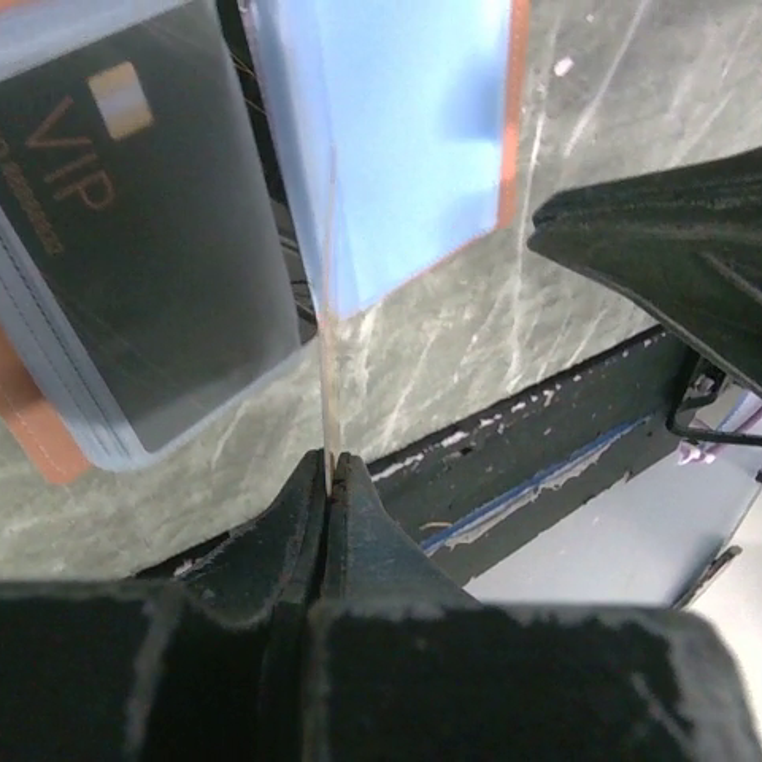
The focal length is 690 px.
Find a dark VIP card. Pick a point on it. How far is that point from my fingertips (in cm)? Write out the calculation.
Where the fingertips would meet: pixel (336, 466), depth ≈ 14.9 cm
Dark VIP card: pixel (107, 142), depth ≈ 11.8 cm
Forward = object depth - fingertip depth = 11.8 - 14.9 = -3.1 cm
Right of the fingertips ≈ -3.9 cm
Down from the fingertips ≈ -6.0 cm
Straight-line distance = √(forward² + right² + down²) = √((-3.1)² + (-3.9)² + (-6.0)²) = 7.8 cm
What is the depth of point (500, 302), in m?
0.256
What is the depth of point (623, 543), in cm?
54.3
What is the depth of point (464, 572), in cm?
35.2
